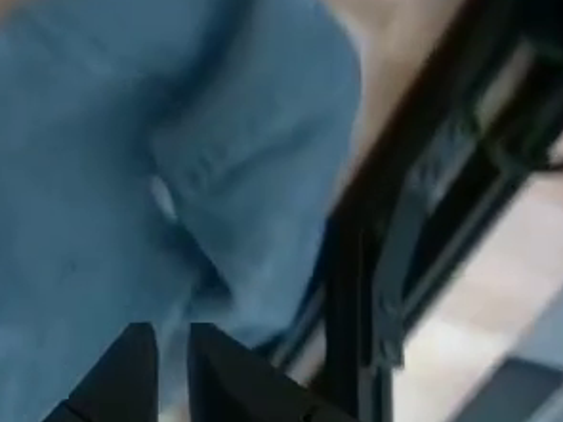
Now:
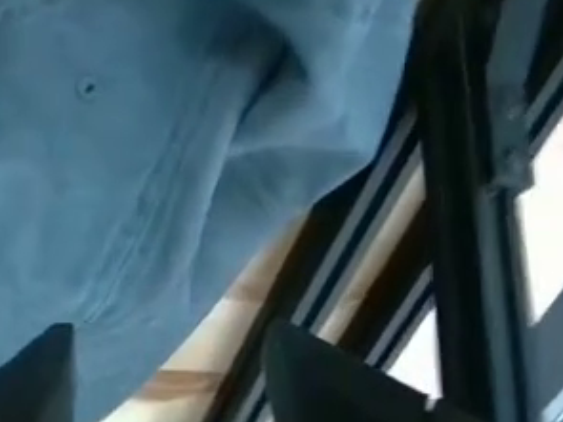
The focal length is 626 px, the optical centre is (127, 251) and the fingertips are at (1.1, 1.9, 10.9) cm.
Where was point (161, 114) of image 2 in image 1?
[124, 294]
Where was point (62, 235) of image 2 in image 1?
[40, 378]
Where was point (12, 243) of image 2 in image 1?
[1, 382]
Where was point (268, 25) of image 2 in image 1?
[206, 253]
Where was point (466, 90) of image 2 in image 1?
[360, 285]
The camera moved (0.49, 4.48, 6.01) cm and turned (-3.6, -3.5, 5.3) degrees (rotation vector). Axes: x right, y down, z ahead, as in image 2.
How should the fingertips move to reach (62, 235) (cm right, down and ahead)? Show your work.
Same point in image 1: (40, 378)
Lens distortion: small
With the camera's turn undone = (40, 378) rotated by (3.6, 3.5, -5.3) degrees = (89, 343)
Shift in y = 343 - 235 = 108 px
Pixels from centre = 343 - 251 = 92 px
Depth = (focal length × move down - pixels from centre × move ahead) / shift = (626 × 4.48 - 92 × 6.01) / 108 = (2804.48 - 552.92) / 108 = 2251.56 / 108 = 20.8 cm
Right of the camera = (x - centre x) × depth / focal length = (62 - 127) × 20.8 / 626 = -2.2 cm
Down from the camera = (y - centre y) × depth / focal length = (235 - 251) × 20.8 / 626 = -0.5 cm
From the fingertips = (right, down, depth) - fingertips = (-2.2, -0.5, 20.8) - (1.1, 1.9, 10.9) = (-3.3, -2.4, 9.9) cm
Would the fingertips close on that exact spot? no
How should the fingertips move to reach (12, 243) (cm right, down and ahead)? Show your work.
Same point in image 1: (1, 382)
Lens distortion: small
With the camera's turn undone = (1, 382) rotated by (3.6, 3.5, -5.3) degrees = (52, 349)
Shift in y = 349 - 243 = 106 px
Pixels from centre = 349 - 251 = 98 px
Depth = (focal length × move down - pixels from centre × move ahead) / shift = (626 × 4.48 - 98 × 6.01) / 106 = (2804.48 - 588.98) / 106 = 2215.5 / 106 = 20.9 cm
Right of the camera = (x - centre x) × depth / focal length = (12 - 127) × 20.9 / 626 = -3.8 cm
Down from the camera = (y - centre y) × depth / focal length = (243 - 251) × 20.9 / 626 = -0.3 cm
From the fingertips = (right, down, depth) - fingertips = (-3.8, -0.3, 20.9) - (1.1, 1.9, 10.9) = (-4.9, -2.2, 10.0) cm
Would the fingertips close on that exact spot? no
